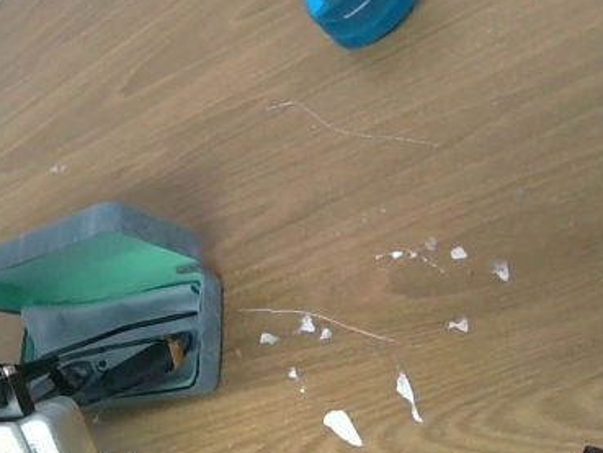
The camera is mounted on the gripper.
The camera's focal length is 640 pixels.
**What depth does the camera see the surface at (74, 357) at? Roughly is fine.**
37 cm

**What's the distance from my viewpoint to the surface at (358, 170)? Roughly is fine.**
32 cm

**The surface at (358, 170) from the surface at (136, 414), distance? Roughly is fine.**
18 cm

